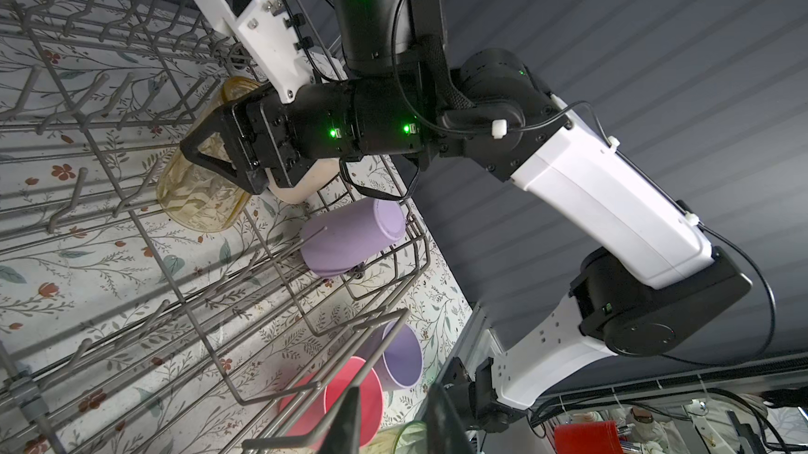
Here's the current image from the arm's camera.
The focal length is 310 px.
Which side of the image has the beige plastic tumbler at <201, 198> in it, right or left? Format: JSON
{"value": "left"}
A box must be placed so both the smaller-looking lilac cup at <395, 379> and the beige plastic tumbler at <201, 198> are to its left in the image. Which one should it sit just beside, the smaller-looking lilac cup at <395, 379> or the beige plastic tumbler at <201, 198>? Format: JSON
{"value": "the smaller-looking lilac cup"}
